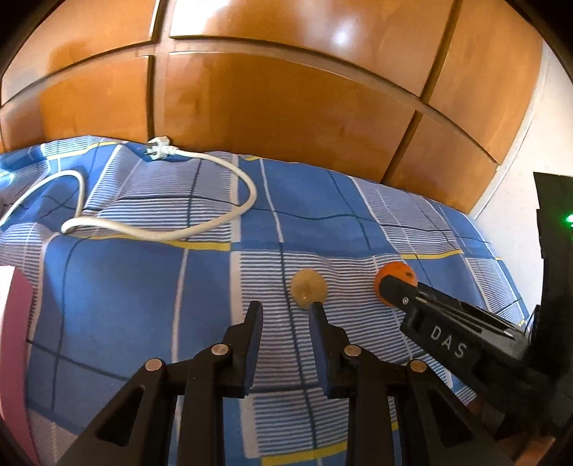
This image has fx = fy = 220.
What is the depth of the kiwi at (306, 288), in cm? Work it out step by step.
True size ≈ 2.6 cm
Edge pixels: (290, 294), (326, 281)
Size in pixels = √((326 − 290)² + (294 − 281)²) = 38 px
Distance from the camera = focal length × true size / size in pixels = 220 × 2.6 / 38 = 15.1 cm
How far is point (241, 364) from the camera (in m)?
0.071
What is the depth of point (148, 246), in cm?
14.4
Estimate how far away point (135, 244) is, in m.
0.139
